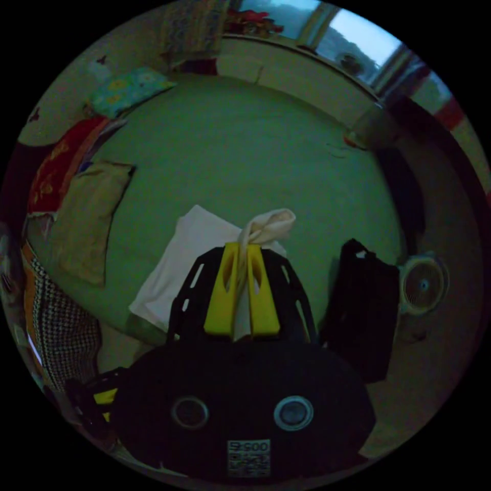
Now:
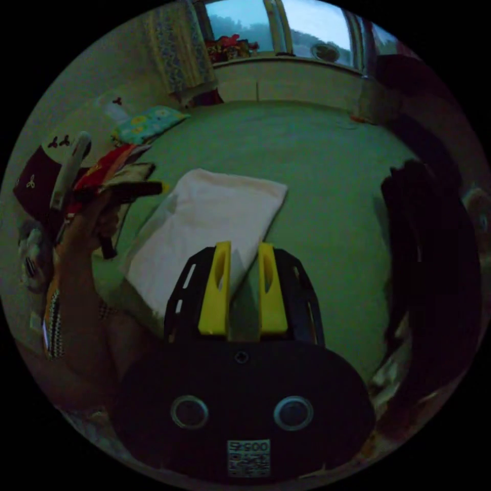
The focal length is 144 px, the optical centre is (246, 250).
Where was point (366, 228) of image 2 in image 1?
[321, 286]
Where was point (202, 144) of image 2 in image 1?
[193, 149]
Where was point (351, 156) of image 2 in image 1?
[332, 208]
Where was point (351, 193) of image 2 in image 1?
[320, 255]
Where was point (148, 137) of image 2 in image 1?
[125, 109]
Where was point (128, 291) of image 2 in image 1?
[140, 325]
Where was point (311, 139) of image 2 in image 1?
[305, 178]
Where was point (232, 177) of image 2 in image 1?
[230, 225]
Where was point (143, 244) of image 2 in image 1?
[148, 286]
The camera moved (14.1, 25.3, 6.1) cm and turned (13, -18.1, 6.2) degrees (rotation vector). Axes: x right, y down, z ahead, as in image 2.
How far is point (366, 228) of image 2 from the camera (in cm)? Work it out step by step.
Same point in image 1: (321, 286)
Lens distortion: too large to triangulate
Depth ~ 28.6 cm
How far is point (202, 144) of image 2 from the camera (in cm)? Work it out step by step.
Same point in image 1: (193, 149)
Lens distortion: too large to triangulate
Depth ~ 61.5 cm
